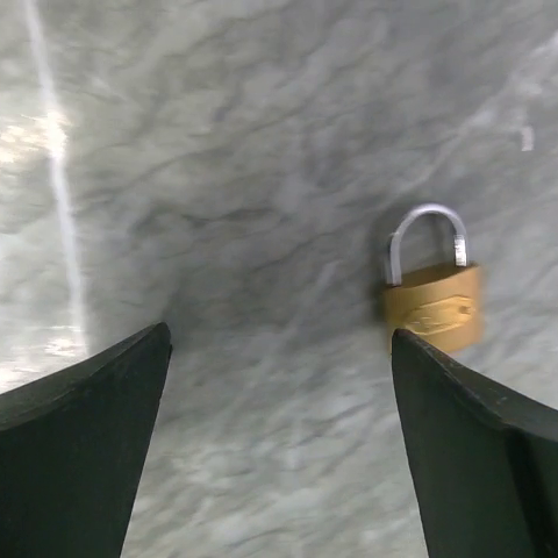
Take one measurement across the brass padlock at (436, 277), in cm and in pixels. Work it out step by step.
Real span ≈ 3.3 cm
Opposite edges: (386, 280), (479, 276)
Span in pixels = √((479 - 386)² + (280 - 276)²) = 93 px
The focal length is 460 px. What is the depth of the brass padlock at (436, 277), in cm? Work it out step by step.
Distance from the camera = focal length · real span / span in pixels = 460 · 3.3 / 93 = 16.3 cm
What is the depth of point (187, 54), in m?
0.127
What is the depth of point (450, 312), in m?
0.165
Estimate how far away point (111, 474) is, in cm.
10.4
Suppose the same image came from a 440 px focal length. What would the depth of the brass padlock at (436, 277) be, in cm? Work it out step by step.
Distance from the camera = focal length · real span / span in pixels = 440 · 3.3 / 93 = 15.6 cm
